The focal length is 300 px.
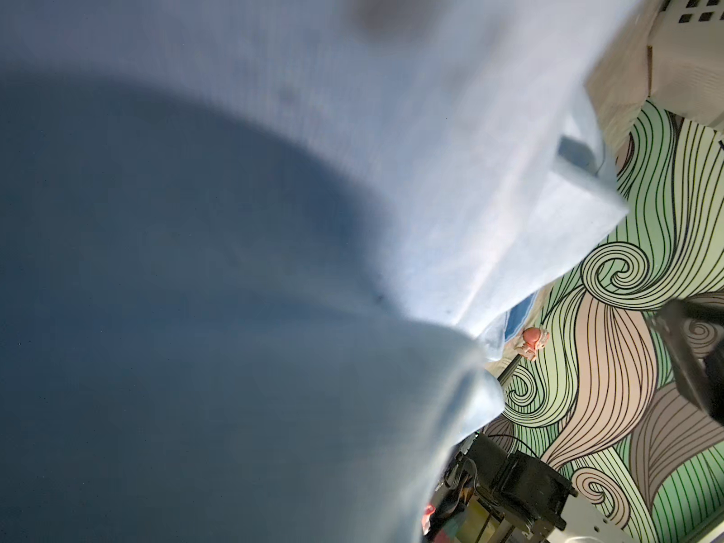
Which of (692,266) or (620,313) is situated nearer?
(692,266)

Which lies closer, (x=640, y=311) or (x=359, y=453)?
(x=359, y=453)

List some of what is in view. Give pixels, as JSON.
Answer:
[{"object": "shirt", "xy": [450, 179]}]

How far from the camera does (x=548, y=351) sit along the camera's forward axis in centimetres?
69.2

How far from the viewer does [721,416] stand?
17.7cm

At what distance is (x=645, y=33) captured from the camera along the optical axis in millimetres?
285

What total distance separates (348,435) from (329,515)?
0.02 m

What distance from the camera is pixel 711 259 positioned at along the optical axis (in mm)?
510

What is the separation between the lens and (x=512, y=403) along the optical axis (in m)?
0.77

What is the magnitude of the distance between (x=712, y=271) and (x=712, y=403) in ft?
1.68

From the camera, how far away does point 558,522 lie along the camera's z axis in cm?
37.9

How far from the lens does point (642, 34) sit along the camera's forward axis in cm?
28.0

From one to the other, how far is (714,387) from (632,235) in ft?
1.67

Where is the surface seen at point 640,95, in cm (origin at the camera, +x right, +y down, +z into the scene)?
(37.3, -22.0, 41.3)

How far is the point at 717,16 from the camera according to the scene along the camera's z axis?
0.847 feet

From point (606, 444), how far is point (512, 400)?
0.634ft

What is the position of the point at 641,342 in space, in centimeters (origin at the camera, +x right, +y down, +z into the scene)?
(54.1, 12.8, 58.3)

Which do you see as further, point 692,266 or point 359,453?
point 692,266
